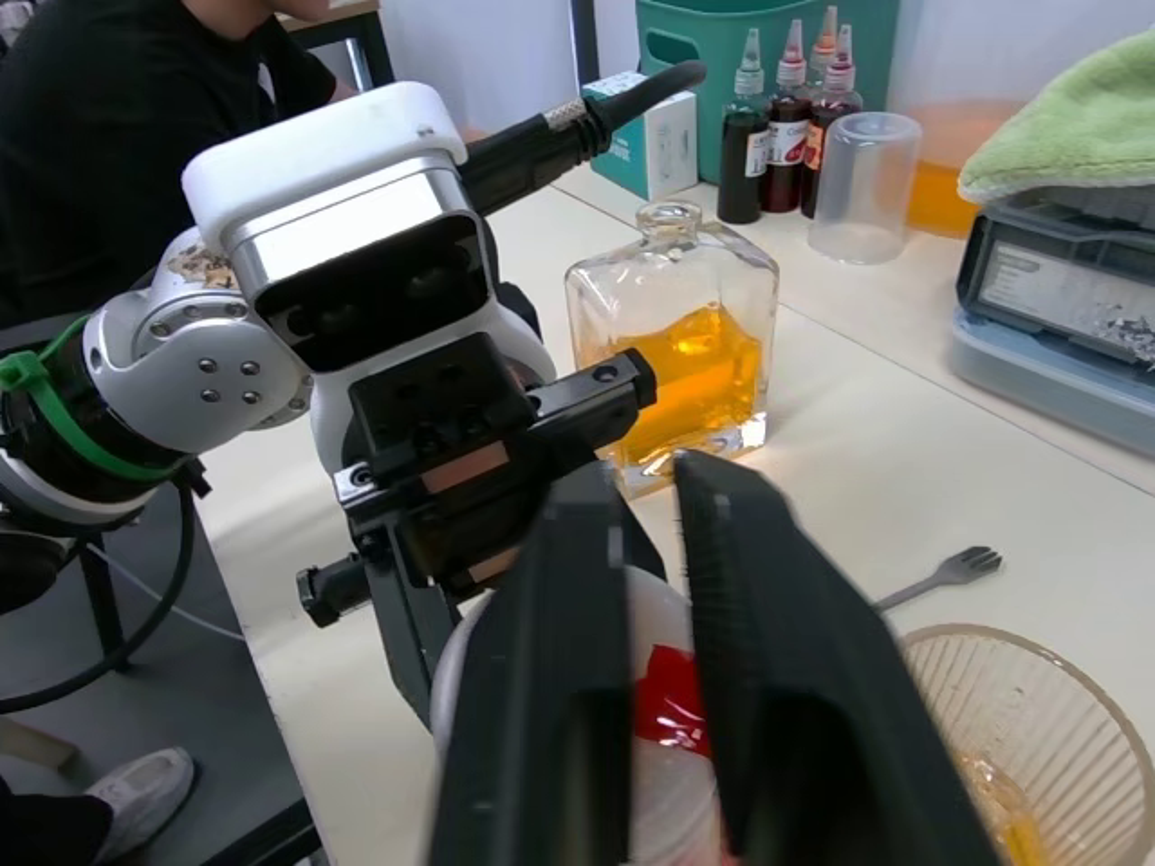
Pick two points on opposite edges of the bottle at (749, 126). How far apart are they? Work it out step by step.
True size ≈ 3.4 cm
Opposite edges: (725, 125), (768, 127)
Size in the image = sqrt((768 - 725)^2 + (127 - 125)^2) = 43 px
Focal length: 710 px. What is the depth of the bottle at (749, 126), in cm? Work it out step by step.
Depth = focal length * true size / size in the image = 710 * 3.4 / 43 = 56.1 cm
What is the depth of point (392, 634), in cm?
13.6
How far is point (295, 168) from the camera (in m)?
0.113
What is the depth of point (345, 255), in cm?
11.1
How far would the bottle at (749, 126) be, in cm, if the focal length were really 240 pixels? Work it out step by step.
Depth = focal length * true size / size in the image = 240 * 3.4 / 43 = 19.0 cm
